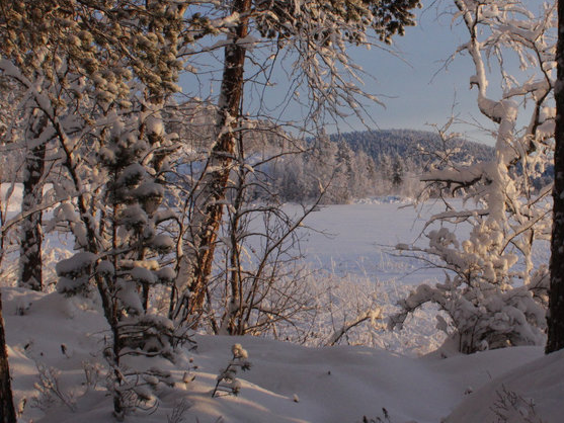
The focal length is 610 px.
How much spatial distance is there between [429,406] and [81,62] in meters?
4.22

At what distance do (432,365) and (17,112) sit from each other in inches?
268

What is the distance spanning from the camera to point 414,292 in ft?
29.7

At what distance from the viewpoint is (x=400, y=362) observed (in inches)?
257

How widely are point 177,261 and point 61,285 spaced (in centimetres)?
88

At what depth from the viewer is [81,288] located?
13.1 feet

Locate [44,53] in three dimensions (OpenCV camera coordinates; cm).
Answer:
(-190, -131, 549)

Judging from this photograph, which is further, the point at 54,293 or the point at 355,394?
the point at 54,293

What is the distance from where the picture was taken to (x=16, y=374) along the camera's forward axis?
6074 mm

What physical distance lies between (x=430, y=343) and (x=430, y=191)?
4.52m

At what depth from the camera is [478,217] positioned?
1179cm

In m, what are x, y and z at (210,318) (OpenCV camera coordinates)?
(-1.06, 1.67, 10.00)

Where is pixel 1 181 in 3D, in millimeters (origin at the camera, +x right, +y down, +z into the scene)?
(-3962, -440, 9832)

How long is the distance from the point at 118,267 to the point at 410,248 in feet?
24.5

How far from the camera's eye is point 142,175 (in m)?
3.86

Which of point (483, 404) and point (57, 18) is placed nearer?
point (483, 404)

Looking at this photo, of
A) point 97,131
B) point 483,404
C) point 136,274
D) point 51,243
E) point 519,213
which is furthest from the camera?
point 51,243

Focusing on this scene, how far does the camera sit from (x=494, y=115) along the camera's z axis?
11.4 metres

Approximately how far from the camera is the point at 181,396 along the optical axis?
4.25 meters

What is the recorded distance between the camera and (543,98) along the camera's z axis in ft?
35.6

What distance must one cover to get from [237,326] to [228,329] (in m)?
0.15

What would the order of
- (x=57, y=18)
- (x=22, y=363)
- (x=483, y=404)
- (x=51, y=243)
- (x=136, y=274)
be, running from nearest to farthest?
(x=483, y=404), (x=136, y=274), (x=57, y=18), (x=22, y=363), (x=51, y=243)

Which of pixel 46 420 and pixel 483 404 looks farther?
pixel 46 420
